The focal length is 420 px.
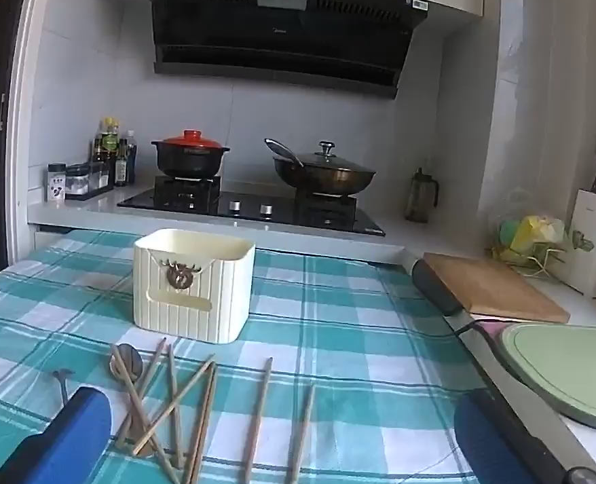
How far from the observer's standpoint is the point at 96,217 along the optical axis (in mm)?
1004

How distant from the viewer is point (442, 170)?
140.0 cm

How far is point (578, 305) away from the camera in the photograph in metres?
0.76

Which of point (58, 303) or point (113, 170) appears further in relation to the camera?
point (113, 170)

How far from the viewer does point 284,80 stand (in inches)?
55.69

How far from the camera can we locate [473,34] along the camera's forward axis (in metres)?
1.17

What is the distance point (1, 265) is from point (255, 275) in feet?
2.43

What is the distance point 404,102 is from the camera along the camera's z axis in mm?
1514

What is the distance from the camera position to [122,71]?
1441 mm

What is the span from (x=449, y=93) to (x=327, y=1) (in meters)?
0.56

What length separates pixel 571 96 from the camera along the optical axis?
924mm

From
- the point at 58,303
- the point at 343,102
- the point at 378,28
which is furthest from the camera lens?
the point at 343,102

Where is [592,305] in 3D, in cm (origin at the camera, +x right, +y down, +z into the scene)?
(67.3, 13.3, 77.0)

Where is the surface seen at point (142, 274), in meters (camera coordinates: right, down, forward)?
(-0.218, 0.044, 0.557)

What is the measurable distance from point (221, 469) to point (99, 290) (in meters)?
0.45

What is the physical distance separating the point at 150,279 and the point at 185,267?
0.06m

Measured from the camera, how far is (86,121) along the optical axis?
4.204 feet

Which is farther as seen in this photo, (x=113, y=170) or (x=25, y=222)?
(x=113, y=170)

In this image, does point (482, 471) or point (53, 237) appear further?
point (53, 237)

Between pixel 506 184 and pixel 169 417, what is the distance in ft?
3.52

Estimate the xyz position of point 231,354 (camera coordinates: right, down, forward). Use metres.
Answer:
(-0.090, 0.153, 0.549)

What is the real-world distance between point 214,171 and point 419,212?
0.74 metres

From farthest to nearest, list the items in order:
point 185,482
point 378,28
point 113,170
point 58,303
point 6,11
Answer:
point 113,170 > point 378,28 > point 6,11 > point 58,303 > point 185,482
